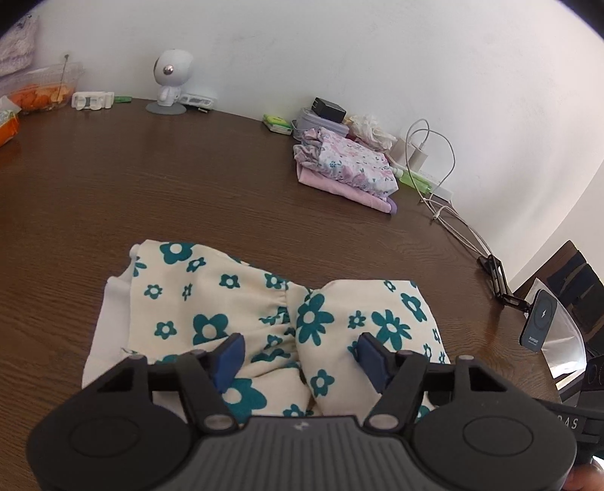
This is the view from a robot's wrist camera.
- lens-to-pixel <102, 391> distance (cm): 6.5
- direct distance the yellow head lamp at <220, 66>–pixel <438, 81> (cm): not visible
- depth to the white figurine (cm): 38.4
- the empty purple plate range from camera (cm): not in the image
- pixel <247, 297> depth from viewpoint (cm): 18.4
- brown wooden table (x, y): <188, 170>
